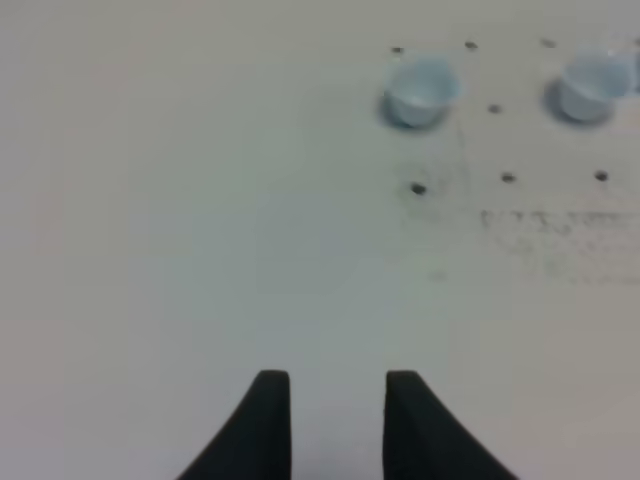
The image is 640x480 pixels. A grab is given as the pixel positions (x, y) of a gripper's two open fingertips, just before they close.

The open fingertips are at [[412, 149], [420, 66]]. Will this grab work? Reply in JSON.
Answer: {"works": true}

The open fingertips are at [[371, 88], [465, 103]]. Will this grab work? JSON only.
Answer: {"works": true}

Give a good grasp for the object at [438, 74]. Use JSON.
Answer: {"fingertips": [[370, 95], [467, 116]]}

